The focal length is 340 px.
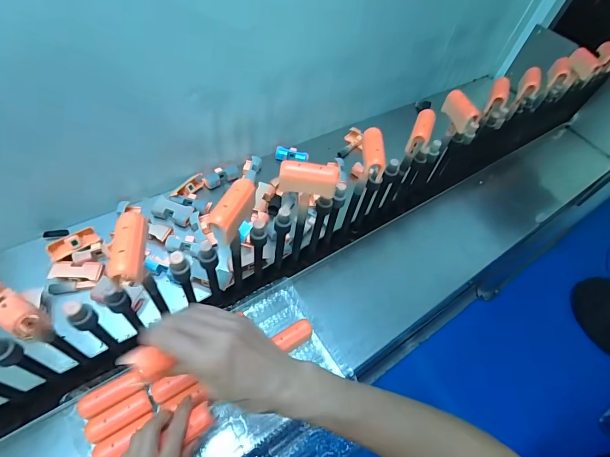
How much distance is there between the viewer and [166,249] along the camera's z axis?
2.042 feet

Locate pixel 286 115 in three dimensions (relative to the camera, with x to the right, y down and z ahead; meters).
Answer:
(-0.042, -0.260, 0.770)

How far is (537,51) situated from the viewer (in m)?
1.029

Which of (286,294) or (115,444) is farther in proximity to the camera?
(286,294)

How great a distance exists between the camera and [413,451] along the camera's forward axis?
30.9 centimetres

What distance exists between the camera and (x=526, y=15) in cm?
101.0

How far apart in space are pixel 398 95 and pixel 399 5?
22.1 cm

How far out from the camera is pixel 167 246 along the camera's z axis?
62.2 cm

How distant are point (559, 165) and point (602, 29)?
2.087ft

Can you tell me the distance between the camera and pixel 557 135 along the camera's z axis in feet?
3.428

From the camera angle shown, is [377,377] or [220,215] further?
[377,377]

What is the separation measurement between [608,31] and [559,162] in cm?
61.2

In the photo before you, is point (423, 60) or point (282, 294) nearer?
point (282, 294)

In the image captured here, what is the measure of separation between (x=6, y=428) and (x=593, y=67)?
49.40 inches

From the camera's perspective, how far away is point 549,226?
4.166 feet

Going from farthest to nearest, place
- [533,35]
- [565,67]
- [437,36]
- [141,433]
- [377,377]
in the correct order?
[377,377] → [533,35] → [437,36] → [565,67] → [141,433]

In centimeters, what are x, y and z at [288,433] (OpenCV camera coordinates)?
(-2.3, 29.0, 47.7)

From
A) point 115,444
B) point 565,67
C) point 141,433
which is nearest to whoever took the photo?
point 141,433

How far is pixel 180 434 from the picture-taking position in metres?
0.383

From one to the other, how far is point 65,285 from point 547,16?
138.4 centimetres

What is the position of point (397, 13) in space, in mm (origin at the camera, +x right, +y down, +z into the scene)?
(215, -503, 780)

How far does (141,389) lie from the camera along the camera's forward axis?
46.5cm

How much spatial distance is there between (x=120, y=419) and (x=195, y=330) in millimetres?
258
